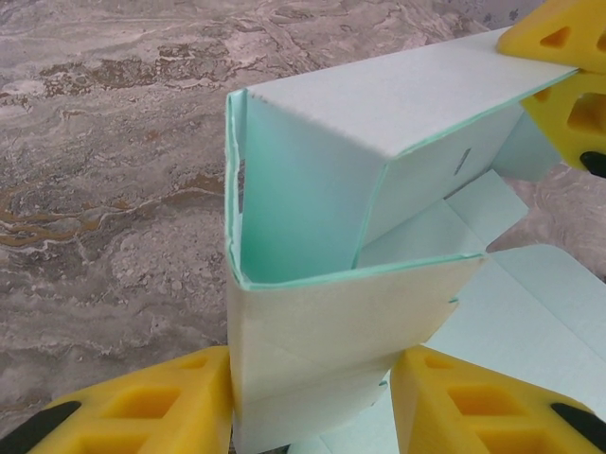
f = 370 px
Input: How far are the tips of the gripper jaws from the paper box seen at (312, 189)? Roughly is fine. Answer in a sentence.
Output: The distance from the fingertips to the paper box seen at (312, 189) is 5 cm.
